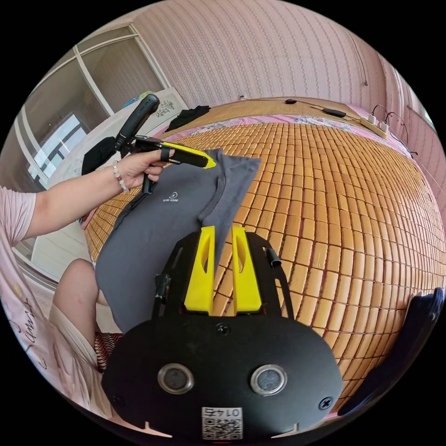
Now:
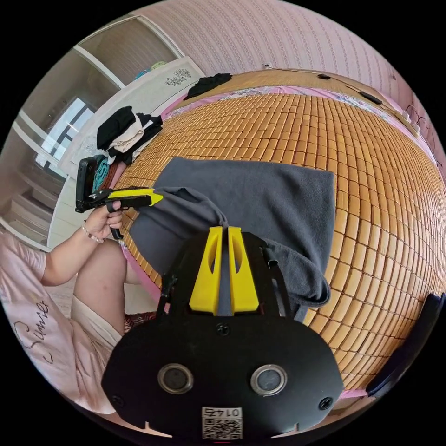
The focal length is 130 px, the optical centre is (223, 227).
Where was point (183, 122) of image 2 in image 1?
hidden
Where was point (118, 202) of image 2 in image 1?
moved
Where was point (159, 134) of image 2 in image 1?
hidden
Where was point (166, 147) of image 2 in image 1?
hidden
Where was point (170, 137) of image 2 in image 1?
hidden
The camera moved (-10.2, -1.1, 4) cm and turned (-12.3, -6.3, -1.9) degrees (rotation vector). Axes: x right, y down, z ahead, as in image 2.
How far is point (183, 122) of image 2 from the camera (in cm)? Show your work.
In image 1: hidden, so can't triangulate
Estimated depth ≈ 54.1 cm
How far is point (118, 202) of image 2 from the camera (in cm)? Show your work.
In image 1: it moved, so can't triangulate
Estimated depth ≈ 21.0 cm
